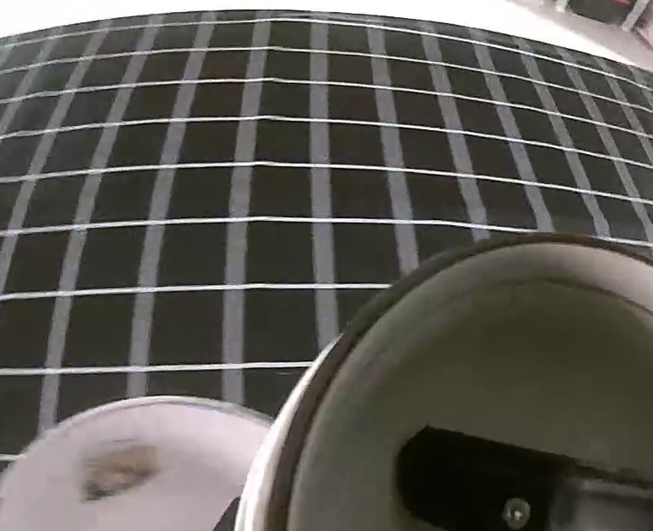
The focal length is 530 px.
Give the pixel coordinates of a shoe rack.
The camera can't see the shoe rack from here.
Where in the image do you see the black tablecloth, and how far from the camera (in centimetres)?
243,215, 27.7cm
